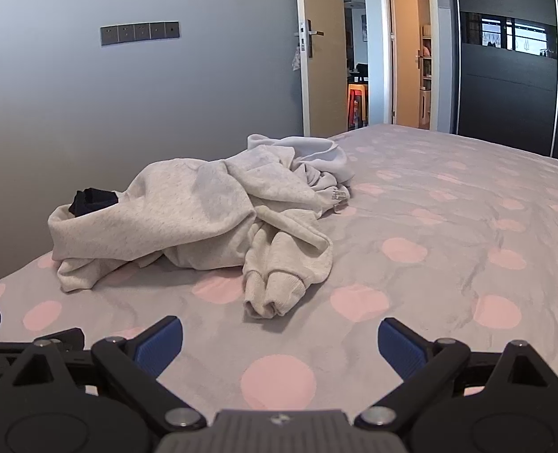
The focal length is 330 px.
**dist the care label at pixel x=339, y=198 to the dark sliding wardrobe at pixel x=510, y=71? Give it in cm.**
It comes to 202.1 cm.

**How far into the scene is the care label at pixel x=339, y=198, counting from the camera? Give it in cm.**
I'd say 61.3 cm.

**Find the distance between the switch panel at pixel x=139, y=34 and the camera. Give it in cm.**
I'd say 122.9 cm.

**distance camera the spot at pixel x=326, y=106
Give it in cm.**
Approximately 218.3 cm.

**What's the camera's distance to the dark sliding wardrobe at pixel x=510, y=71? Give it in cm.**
Maybe 163.6 cm.

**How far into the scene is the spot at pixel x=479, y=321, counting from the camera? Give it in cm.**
Around 33.4 cm.

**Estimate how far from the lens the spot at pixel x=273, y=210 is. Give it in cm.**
Close to 50.8 cm.

